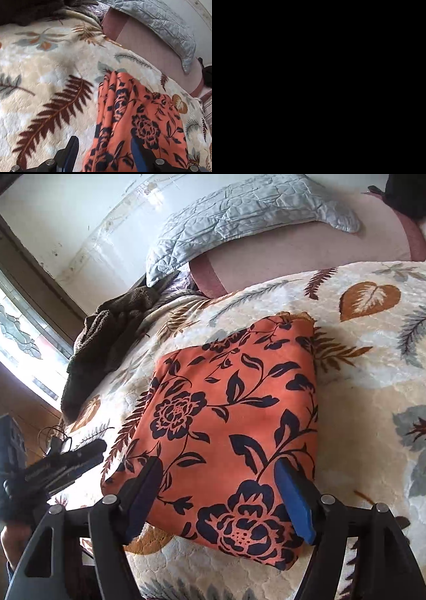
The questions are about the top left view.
Along the optical axis, the surface at (144, 81) is offset behind the surface at (68, 123) by 0.238 m.
distance from the pink headboard at (154, 52) to the pale quilted pillow at (151, 16) is roughly 0.201 m
From the viewpoint of this photo, the leaf-patterned blanket at (5, 93) is 0.147 m away.
The camera sees the pink headboard at (154, 52) at a depth of 0.587 m.
Looking through the camera, the surface at (51, 112) is about 0.170 m away.
The pale quilted pillow at (151, 16) is more remote from the camera than the surface at (41, 40) by 0.161 m.
From where the picture was taken, the surface at (141, 55) is about 0.603 m away.
